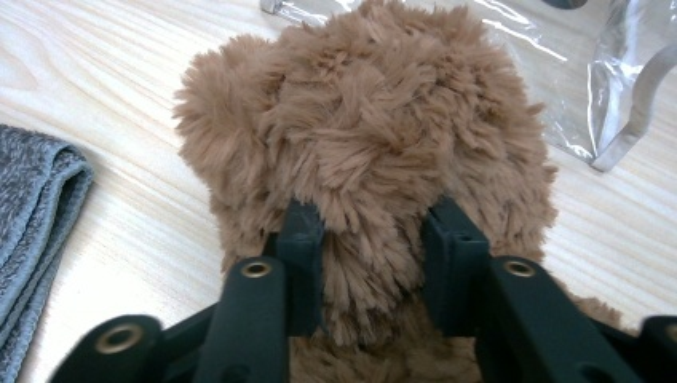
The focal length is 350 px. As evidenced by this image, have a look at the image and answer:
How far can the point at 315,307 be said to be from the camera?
7.7cm

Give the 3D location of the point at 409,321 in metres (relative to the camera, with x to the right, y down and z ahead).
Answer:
(0.019, 0.035, 0.093)

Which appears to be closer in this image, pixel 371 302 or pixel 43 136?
pixel 371 302

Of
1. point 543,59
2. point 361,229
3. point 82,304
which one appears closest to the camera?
point 361,229

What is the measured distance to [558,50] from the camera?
251 millimetres

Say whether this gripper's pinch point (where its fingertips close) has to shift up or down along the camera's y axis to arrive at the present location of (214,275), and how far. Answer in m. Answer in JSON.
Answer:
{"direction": "down", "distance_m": 0.036}

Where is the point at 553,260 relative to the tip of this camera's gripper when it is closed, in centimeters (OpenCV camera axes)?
(11.1, 3.2, 8.0)

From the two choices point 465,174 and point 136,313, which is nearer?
point 465,174

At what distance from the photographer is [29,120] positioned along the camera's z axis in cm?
19.4

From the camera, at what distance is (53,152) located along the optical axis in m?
0.170

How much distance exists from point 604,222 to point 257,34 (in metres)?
0.246

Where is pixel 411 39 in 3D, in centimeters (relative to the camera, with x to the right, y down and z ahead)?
(2.0, -4.2, 9.5)

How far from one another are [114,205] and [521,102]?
0.192m

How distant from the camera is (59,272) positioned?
0.549 feet

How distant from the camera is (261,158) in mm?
94

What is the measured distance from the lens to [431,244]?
8.2 cm

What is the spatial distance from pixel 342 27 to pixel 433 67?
28 millimetres

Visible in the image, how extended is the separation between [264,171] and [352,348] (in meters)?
0.054

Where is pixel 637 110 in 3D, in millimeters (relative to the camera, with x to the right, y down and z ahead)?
(154, -41, 177)

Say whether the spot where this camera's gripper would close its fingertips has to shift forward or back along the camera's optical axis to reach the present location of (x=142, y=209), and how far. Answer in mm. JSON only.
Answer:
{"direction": "forward", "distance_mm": 70}

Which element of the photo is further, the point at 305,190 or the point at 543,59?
the point at 543,59

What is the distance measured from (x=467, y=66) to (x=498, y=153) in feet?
0.084

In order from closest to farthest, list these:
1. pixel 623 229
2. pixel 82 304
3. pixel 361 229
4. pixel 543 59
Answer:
pixel 361 229 → pixel 82 304 → pixel 623 229 → pixel 543 59

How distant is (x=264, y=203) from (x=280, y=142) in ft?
0.058

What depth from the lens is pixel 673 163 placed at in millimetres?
223

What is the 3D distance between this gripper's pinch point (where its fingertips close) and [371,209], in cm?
2.5

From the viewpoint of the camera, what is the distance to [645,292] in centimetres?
19.0
